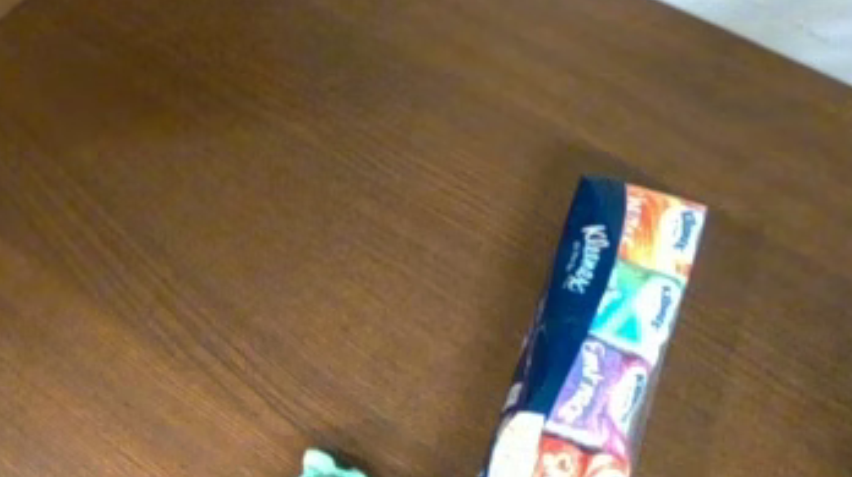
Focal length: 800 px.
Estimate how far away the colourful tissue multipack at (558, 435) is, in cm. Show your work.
Physical size: about 6.5 cm
Endpoints: (501, 421), (634, 454)
Size in pixels = sqrt((634 - 501)^2 + (454 - 421)^2) = 137 px
Distance = focal length * physical size / size in pixels = 800 * 6.5 / 137 = 38.0 cm
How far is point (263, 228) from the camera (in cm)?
51.1
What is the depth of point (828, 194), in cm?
51.6
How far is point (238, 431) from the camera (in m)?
0.449
